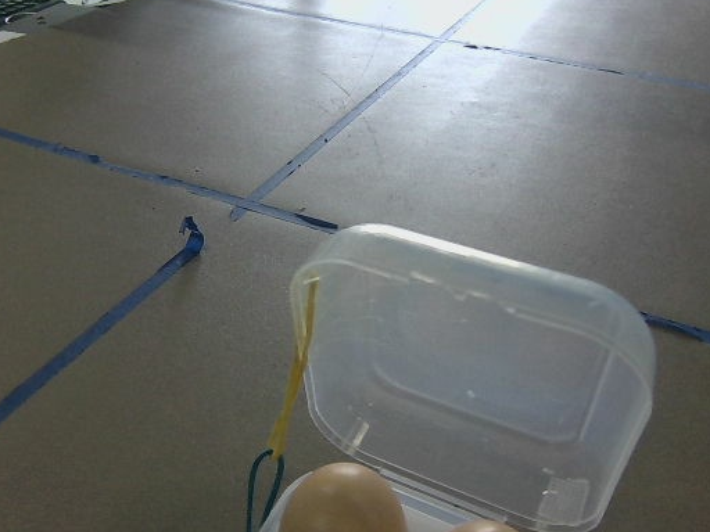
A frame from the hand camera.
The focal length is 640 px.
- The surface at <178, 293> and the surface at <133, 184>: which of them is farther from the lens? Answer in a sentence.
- As for the surface at <178, 293> and the surface at <133, 184>, the farther away is the surface at <133, 184>.
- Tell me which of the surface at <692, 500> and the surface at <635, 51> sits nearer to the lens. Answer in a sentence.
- Comparing the surface at <692, 500> with the surface at <635, 51>, the nearer to the camera is the surface at <692, 500>.
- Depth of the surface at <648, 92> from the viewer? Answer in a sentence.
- In this image, the depth of the surface at <648, 92> is roughly 63.3 cm.
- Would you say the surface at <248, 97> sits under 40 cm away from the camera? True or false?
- false
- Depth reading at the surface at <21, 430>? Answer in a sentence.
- Relative to the camera, the surface at <21, 430> sits at a depth of 29.6 cm.
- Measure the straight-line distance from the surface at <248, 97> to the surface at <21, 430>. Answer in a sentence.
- The surface at <248, 97> and the surface at <21, 430> are 38.7 cm apart.
